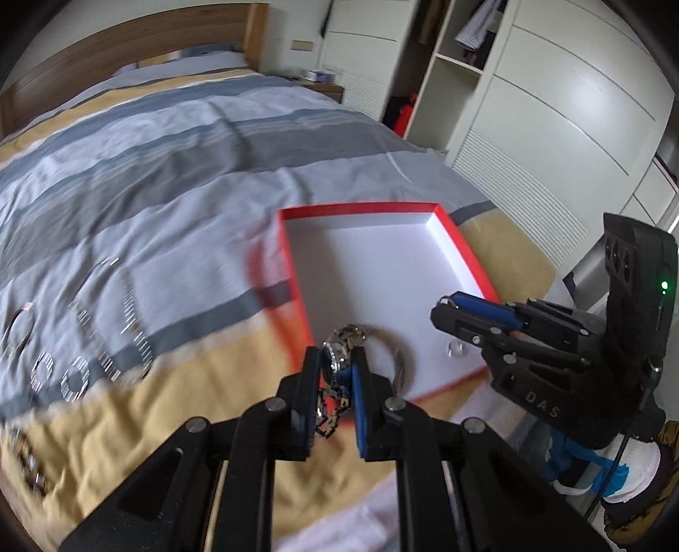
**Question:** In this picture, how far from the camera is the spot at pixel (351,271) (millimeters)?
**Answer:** approximately 269 mm

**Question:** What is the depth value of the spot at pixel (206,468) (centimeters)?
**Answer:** approximately 5.4 cm

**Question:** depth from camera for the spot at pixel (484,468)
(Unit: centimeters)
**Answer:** approximately 4.7 cm

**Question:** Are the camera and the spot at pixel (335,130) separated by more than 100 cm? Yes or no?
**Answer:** no

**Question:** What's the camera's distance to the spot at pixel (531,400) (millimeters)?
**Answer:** approximately 82 mm

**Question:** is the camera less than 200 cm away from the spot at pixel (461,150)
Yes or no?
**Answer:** yes

